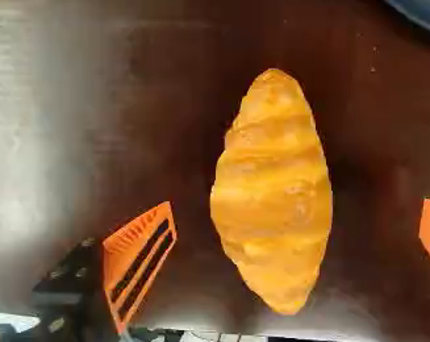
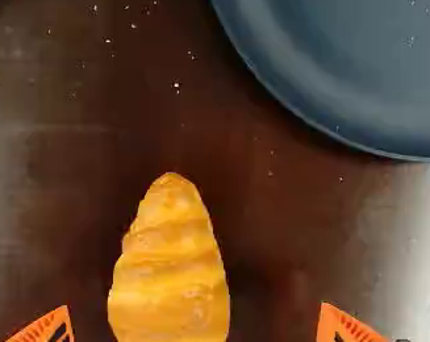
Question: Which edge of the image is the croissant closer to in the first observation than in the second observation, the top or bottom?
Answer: Top

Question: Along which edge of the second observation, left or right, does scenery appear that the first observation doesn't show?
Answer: Right

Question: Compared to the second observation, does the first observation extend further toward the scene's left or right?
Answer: Left

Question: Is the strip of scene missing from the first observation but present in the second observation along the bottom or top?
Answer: Top

